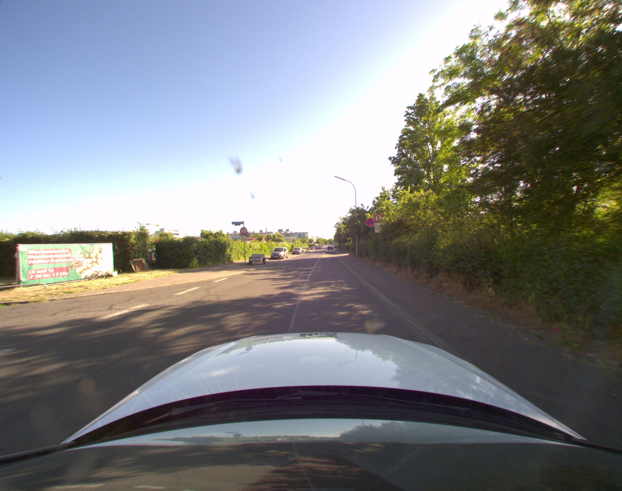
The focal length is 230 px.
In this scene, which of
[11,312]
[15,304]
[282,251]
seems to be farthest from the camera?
[282,251]

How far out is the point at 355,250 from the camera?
27.0m

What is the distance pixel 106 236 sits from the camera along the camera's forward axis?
14.2 meters

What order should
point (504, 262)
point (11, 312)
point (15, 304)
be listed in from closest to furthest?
point (504, 262) < point (11, 312) < point (15, 304)

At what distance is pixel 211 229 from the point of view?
37.3 m

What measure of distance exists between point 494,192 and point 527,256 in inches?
50.6

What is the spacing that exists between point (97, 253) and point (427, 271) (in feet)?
53.2

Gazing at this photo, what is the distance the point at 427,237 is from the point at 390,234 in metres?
5.49

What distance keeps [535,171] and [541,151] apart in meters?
0.43

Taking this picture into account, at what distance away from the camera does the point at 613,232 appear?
3176 millimetres

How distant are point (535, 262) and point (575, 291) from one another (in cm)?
74

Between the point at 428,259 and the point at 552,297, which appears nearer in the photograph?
the point at 552,297

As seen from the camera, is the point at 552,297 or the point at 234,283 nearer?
the point at 552,297

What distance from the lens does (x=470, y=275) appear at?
613 cm

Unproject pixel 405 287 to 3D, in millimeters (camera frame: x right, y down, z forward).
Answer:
(3015, 1423, 7740)

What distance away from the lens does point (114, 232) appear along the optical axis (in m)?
14.4

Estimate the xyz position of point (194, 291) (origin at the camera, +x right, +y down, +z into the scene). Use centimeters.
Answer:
(-440, 171, 849)

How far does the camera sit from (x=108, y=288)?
32.2ft

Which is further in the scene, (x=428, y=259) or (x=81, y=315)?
(x=428, y=259)

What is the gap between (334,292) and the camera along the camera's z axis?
7499 millimetres

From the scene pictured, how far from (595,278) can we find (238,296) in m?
7.58

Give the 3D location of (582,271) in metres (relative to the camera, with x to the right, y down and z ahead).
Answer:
(3.87, 0.40, 3.37)

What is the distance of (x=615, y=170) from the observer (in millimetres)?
3696
